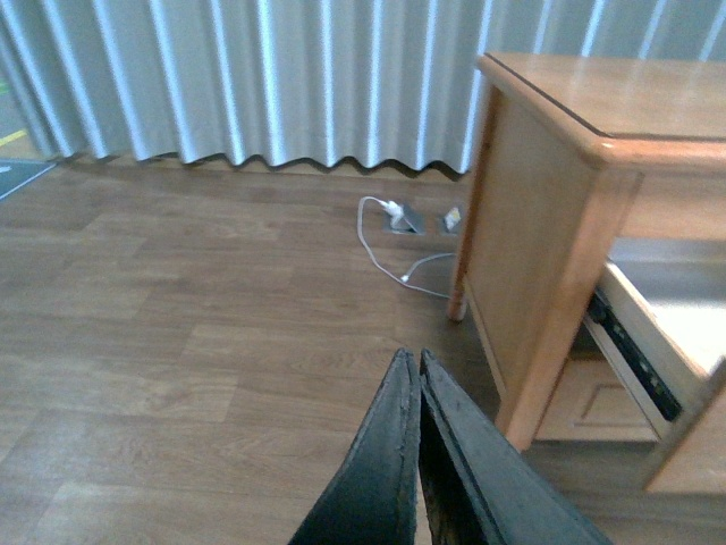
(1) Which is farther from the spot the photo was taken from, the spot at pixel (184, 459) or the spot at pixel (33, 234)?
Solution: The spot at pixel (33, 234).
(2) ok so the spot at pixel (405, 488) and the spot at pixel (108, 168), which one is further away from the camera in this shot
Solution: The spot at pixel (108, 168).
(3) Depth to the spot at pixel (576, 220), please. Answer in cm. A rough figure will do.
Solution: Around 40 centimeters.
